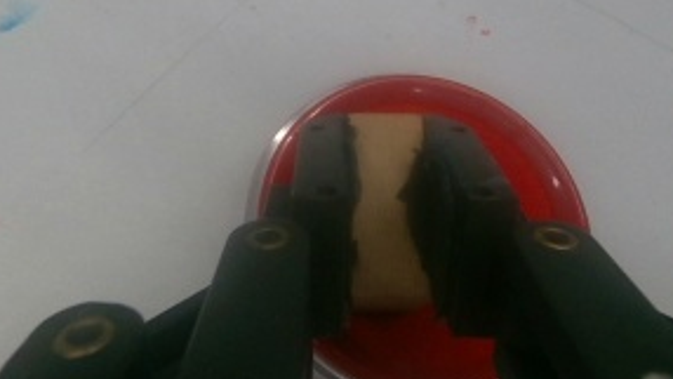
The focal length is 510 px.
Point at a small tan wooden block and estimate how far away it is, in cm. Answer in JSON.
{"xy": [391, 288], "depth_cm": 8.7}
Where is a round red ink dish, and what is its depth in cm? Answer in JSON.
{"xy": [415, 373], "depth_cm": 9.9}
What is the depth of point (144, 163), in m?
0.129
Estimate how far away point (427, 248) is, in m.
0.087
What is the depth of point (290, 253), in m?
0.069
